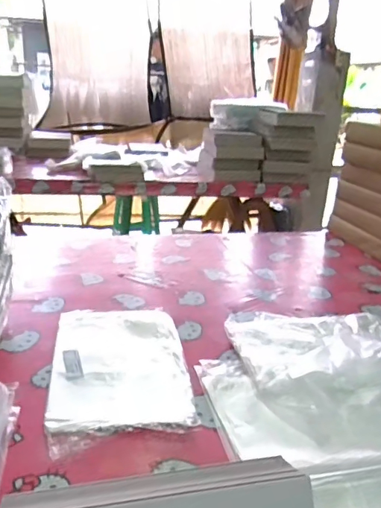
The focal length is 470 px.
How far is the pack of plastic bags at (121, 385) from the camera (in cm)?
80.2
